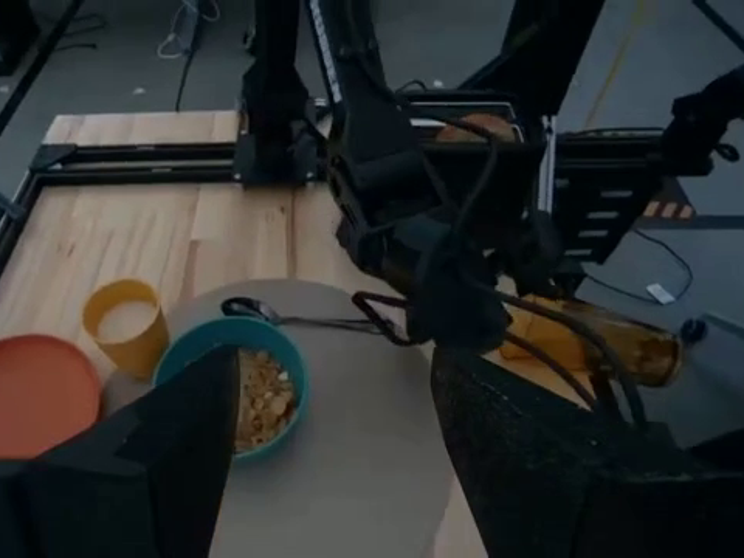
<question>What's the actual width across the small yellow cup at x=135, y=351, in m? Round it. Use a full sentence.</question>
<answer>A grasp on the small yellow cup at x=135, y=351 requires a jaw opening of about 0.09 m.</answer>
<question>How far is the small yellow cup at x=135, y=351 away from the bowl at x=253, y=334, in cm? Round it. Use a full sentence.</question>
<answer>Going straight from the small yellow cup at x=135, y=351 to the bowl at x=253, y=334 covers 12 cm.</answer>
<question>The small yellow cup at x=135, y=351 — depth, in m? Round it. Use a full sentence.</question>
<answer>From where the picture was taken, the small yellow cup at x=135, y=351 is about 0.50 m away.</answer>
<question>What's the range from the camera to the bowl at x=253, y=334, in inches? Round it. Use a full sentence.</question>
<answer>Measured from the camera, the bowl at x=253, y=334 is 21 in away.</answer>
